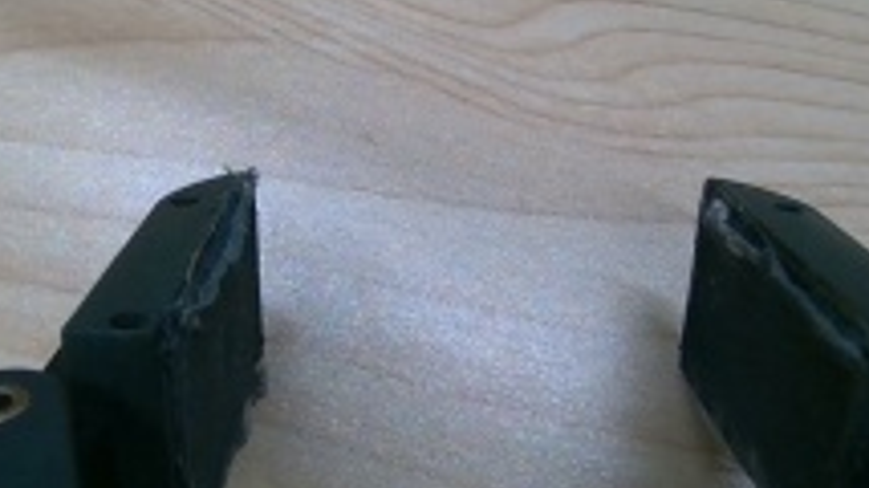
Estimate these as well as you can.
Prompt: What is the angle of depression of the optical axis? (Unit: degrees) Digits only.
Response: 63

